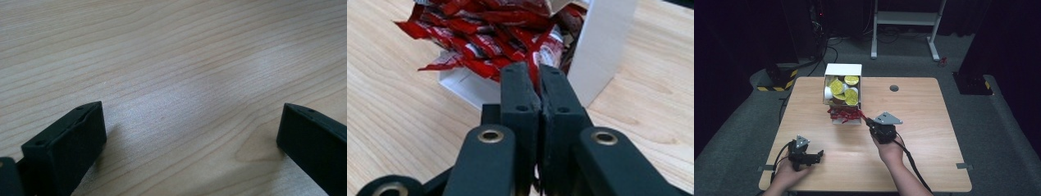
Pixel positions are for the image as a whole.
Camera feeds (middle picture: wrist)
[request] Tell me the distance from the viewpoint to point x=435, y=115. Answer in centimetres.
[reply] 28.8 cm
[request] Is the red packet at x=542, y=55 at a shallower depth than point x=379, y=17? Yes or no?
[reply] Yes
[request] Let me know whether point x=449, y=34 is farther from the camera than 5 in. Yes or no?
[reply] Yes
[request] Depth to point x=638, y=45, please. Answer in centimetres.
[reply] 36.6 cm
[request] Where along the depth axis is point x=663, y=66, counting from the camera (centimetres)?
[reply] 34.1 cm
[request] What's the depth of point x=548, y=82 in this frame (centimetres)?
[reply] 9.8 cm
